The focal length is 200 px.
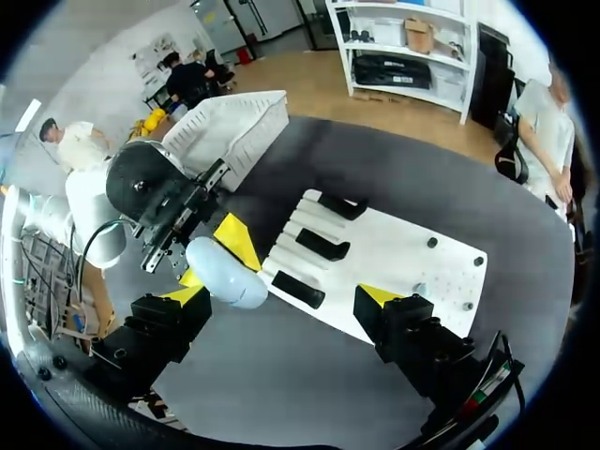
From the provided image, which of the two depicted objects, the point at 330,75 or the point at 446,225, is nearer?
the point at 446,225

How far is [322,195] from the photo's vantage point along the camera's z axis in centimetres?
26.2

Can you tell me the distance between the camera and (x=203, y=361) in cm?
22.6

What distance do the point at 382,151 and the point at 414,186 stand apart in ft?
0.291

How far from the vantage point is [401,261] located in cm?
21.1

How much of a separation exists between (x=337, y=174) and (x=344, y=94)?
1868mm

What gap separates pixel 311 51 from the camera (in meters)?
2.697

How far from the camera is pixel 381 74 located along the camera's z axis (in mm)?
1281

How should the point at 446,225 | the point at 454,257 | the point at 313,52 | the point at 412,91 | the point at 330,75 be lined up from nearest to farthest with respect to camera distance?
the point at 454,257, the point at 446,225, the point at 412,91, the point at 330,75, the point at 313,52

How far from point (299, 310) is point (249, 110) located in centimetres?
47.0

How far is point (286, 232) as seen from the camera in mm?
281

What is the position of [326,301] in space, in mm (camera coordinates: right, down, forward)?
(45, 99, 220)

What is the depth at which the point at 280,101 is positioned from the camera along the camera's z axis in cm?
36.4

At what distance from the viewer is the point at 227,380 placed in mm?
204

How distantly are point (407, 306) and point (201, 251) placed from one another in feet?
0.356

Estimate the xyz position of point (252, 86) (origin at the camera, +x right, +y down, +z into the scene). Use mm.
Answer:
(-538, -1950, 2431)

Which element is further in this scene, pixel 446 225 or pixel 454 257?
pixel 446 225

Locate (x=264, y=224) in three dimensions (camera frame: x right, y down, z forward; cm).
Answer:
(-3.8, 0.9, 30.9)

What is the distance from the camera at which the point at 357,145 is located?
327 millimetres

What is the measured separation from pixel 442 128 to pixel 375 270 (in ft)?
5.466

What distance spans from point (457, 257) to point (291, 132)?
0.384 metres

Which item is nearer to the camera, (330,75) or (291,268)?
(291,268)

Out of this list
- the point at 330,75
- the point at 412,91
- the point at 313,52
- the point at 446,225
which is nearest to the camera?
the point at 446,225
